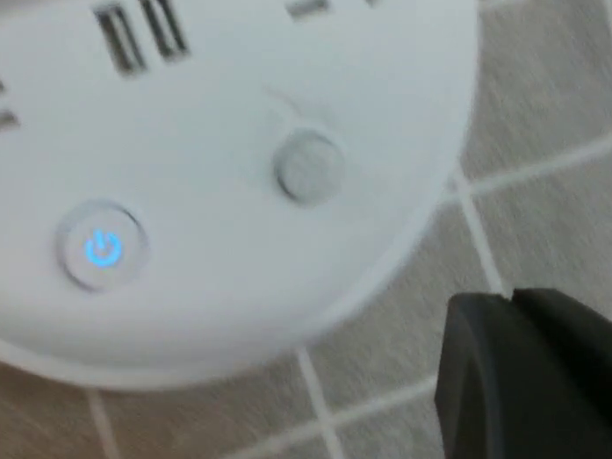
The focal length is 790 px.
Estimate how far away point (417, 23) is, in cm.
16.0
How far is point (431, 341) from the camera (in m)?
0.191
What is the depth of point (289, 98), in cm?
15.7
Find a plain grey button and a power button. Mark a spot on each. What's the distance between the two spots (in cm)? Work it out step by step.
Plain grey button: at (307, 167), depth ≈ 15.8 cm
Power button: at (102, 248), depth ≈ 15.4 cm
Offset in the image plane ≈ 4.3 cm
Depth offset = 15.8 − 15.4 = 0.4 cm
Distance = √(offset in the image plane² + depth offset²) = √(4.3² + 0.4²) = 4.3 cm
